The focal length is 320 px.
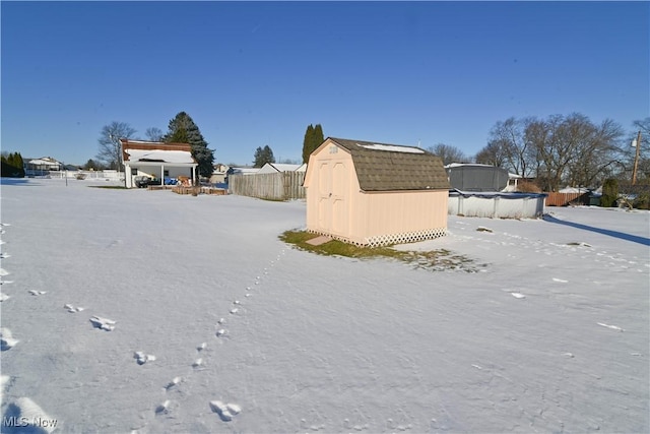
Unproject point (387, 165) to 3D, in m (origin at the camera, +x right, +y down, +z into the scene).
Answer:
(1.90, -1.58, 9.62)

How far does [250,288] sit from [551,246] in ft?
30.2

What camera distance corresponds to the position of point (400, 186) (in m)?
9.56

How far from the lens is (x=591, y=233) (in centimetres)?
1223

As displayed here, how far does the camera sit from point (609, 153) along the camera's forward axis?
37062 millimetres

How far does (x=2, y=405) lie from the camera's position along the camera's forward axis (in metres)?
2.44

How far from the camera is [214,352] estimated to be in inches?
132

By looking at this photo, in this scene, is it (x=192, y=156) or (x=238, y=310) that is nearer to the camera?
(x=238, y=310)

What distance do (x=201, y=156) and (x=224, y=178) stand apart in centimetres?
1668

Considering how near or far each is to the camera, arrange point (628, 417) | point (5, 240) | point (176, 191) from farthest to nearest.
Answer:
point (176, 191) → point (5, 240) → point (628, 417)

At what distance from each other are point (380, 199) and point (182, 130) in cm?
4230

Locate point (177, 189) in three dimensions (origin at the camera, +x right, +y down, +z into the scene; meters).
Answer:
(-12.45, -2.31, 26.64)

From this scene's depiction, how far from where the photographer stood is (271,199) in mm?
24219

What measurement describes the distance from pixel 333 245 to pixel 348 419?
6850mm

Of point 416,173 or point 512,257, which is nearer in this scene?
point 512,257

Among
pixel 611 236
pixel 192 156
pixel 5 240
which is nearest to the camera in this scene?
pixel 5 240

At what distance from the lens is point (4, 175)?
4922cm

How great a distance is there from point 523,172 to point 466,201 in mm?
38331

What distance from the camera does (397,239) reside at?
32.0 feet

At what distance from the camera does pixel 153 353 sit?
3287mm

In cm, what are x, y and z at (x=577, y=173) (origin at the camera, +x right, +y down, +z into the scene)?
(3116, -539, 3903)

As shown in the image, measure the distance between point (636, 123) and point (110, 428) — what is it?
5272 centimetres

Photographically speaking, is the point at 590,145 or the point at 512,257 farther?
the point at 590,145
